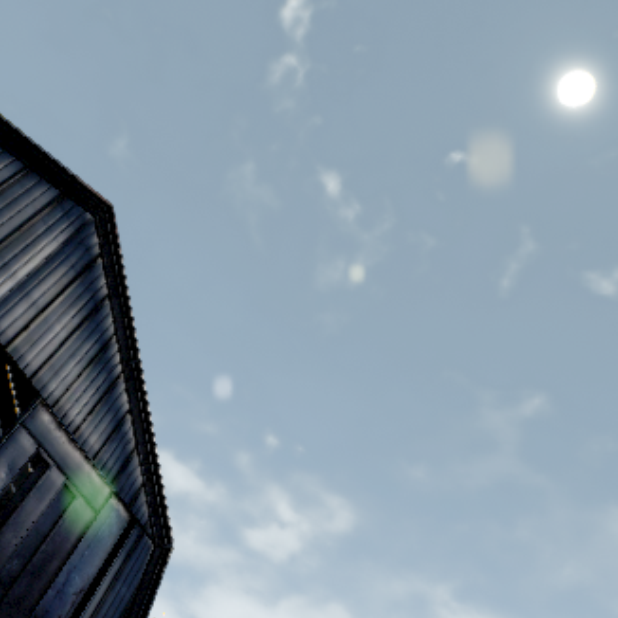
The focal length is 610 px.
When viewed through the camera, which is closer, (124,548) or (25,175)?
(25,175)

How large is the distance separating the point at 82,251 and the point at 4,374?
873 centimetres

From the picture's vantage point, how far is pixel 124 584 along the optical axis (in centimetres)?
2125

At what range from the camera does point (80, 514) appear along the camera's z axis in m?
19.5

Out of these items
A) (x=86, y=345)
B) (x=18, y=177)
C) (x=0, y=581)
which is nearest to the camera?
(x=0, y=581)

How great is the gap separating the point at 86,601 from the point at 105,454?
4.74 meters

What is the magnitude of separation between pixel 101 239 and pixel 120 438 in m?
7.11

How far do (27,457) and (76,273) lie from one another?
20.1ft

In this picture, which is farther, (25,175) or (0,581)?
(25,175)

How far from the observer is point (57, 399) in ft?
63.0

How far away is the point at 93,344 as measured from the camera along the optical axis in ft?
67.9

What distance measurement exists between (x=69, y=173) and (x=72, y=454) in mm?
9132

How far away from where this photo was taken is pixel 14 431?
57.4 feet

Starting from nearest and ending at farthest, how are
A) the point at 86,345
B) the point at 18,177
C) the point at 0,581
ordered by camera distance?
1. the point at 0,581
2. the point at 18,177
3. the point at 86,345

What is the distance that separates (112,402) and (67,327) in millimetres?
3313

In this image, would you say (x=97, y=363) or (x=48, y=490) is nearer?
(x=48, y=490)

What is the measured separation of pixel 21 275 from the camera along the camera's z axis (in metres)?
18.3

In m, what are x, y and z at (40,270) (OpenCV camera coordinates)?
(-8.57, -1.19, 18.92)

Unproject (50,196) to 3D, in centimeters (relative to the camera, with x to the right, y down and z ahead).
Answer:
(-847, -359, 1944)

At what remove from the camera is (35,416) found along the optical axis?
59.6ft

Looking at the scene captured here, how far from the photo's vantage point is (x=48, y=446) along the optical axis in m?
18.5

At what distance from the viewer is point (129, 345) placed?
22076mm

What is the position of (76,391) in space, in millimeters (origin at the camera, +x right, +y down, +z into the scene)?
(-7843, 2773, 19892)
